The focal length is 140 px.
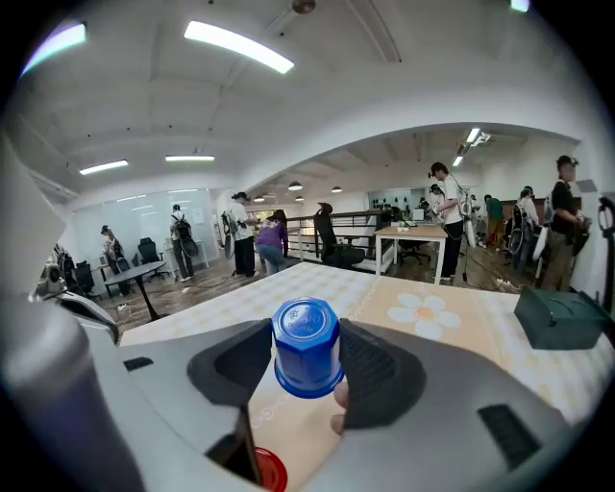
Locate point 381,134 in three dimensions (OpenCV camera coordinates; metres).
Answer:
(1.012, -1.656, 1.625)

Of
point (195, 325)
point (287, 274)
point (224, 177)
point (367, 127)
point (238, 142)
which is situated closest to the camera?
point (195, 325)

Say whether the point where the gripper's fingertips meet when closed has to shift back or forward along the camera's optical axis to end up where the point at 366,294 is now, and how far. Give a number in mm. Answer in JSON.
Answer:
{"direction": "forward", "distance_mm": 263}

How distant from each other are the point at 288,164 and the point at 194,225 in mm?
3108

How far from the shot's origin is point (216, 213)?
402.8 centimetres

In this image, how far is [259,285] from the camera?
484 millimetres

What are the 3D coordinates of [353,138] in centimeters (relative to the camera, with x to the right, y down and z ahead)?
(67.1, -173.4, 189.3)

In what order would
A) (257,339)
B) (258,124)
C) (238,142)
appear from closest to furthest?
(257,339) < (258,124) < (238,142)

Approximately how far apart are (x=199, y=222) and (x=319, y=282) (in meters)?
4.556

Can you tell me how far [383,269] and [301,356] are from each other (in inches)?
82.45

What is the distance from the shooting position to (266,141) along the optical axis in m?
2.973

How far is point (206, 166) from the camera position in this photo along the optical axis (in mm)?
3301

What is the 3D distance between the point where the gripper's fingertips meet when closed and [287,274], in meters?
0.475

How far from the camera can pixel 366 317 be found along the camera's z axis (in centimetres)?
28.2

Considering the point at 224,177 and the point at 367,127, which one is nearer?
the point at 367,127

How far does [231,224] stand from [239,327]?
246.4cm

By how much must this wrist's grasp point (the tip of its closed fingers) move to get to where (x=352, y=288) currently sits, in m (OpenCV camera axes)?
(0.131, 0.063, 0.305)

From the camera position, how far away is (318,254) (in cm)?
283.2

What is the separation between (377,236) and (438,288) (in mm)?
1307

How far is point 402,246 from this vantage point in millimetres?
2498

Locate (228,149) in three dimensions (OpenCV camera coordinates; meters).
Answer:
(-2.241, -2.748, 3.191)

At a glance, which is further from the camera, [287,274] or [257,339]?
[287,274]

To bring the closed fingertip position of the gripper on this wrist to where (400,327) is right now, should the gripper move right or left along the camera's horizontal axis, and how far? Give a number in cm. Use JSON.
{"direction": "right", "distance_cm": 18.2}

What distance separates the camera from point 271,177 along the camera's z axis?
337.2cm

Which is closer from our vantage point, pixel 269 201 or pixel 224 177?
pixel 224 177

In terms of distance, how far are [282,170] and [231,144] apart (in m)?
1.738

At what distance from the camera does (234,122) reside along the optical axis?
92.12 inches
